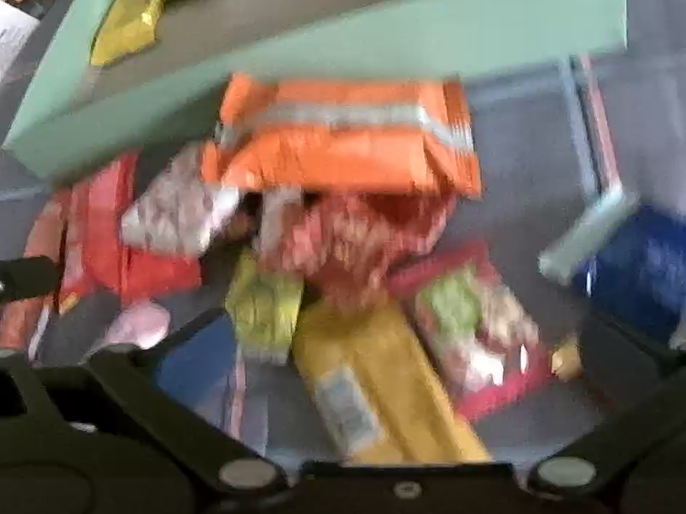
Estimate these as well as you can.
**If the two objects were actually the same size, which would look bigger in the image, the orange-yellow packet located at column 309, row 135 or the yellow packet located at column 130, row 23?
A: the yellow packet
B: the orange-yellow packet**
B

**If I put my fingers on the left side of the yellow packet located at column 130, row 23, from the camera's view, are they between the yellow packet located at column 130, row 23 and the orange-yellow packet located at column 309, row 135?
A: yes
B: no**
B

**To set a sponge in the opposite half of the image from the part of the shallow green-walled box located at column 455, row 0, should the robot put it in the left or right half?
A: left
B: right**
A

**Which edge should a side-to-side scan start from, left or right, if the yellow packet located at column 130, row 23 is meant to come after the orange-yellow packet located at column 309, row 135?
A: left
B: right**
B

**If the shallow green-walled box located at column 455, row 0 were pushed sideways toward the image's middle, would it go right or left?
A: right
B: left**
B

